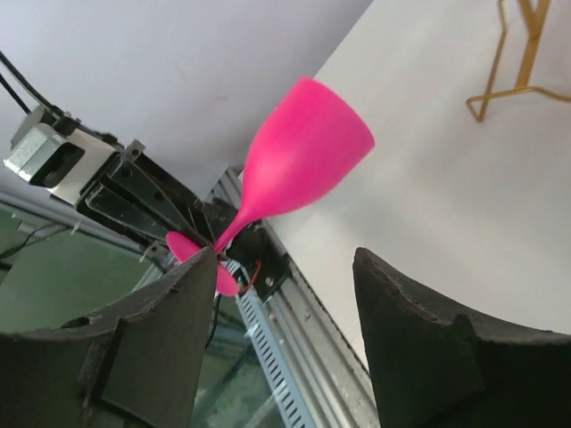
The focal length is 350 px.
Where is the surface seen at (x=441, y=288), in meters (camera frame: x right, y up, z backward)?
(0.165, -0.081, -0.375)

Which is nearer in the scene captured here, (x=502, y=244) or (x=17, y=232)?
(x=502, y=244)

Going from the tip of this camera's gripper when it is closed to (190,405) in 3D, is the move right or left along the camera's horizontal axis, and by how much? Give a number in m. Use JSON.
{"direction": "left", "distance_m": 0.029}

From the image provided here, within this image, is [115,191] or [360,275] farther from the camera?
[115,191]

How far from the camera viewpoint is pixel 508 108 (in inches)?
16.09

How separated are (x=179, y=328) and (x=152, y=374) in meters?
0.020

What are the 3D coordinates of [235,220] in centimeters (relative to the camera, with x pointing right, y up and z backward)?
(-4.3, -0.6, -28.8)

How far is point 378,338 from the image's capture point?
0.109 m

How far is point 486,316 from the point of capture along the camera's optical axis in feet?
0.256

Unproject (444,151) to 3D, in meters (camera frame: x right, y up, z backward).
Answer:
(0.201, 0.081, -0.446)

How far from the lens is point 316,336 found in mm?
464

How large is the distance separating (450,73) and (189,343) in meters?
0.528

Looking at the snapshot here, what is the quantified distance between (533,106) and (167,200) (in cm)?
40.7

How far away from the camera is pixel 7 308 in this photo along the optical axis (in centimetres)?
85.1

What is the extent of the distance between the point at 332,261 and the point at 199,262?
0.394 metres

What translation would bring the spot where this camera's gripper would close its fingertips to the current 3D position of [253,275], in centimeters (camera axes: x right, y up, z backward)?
(-5.7, -8.9, -44.5)

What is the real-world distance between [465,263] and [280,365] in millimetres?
279

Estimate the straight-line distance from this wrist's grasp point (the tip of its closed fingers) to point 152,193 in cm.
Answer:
19.1

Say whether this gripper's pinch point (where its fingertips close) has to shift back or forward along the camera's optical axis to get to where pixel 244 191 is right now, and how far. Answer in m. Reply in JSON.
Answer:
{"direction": "forward", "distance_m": 0.131}

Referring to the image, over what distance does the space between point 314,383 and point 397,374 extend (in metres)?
0.381

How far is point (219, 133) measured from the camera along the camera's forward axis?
81.3 centimetres

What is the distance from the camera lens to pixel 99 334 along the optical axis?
0.061 metres

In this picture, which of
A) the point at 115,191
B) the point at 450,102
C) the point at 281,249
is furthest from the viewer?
the point at 281,249

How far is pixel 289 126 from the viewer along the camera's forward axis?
0.252 m

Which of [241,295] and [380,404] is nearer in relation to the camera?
[380,404]

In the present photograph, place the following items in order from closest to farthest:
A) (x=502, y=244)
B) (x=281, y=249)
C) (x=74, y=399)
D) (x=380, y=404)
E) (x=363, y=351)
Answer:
(x=74, y=399), (x=380, y=404), (x=502, y=244), (x=363, y=351), (x=281, y=249)

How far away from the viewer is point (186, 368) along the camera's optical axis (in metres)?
0.102
